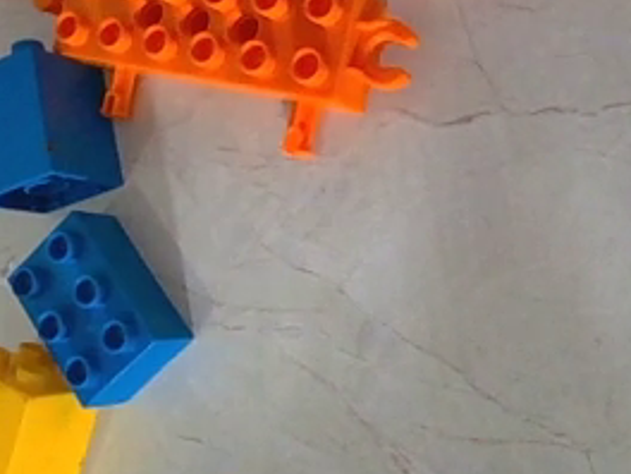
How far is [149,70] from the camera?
10.53 inches

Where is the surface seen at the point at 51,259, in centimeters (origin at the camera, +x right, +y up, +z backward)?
(-7.5, -0.6, -27.3)

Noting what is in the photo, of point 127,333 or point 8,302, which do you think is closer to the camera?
point 127,333

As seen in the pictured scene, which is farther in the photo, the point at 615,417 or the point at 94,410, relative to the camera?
the point at 94,410

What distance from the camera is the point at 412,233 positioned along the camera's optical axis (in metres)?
0.25

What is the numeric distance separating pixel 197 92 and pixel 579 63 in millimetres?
113

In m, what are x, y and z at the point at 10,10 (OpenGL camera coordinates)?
(-0.100, 0.075, -0.317)

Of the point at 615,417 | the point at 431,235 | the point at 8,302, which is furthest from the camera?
the point at 8,302

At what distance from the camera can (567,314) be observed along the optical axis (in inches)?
9.02

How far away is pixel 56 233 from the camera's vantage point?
0.27 m

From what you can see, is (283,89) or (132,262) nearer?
(283,89)

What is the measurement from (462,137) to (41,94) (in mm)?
119

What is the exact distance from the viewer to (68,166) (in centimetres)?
27.1

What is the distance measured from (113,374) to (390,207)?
90mm

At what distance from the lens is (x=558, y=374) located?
22.9 cm

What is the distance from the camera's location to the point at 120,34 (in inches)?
10.52

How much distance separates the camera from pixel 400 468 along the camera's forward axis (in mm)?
246

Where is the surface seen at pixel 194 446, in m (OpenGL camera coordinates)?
(-0.034, -0.060, -0.275)

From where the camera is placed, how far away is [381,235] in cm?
25.3

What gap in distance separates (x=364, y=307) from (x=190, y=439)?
6.7 cm

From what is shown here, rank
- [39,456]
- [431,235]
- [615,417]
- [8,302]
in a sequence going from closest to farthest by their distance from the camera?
[615,417] < [431,235] < [39,456] < [8,302]

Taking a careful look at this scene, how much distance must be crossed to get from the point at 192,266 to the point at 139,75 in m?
0.06

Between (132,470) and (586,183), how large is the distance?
0.514 ft
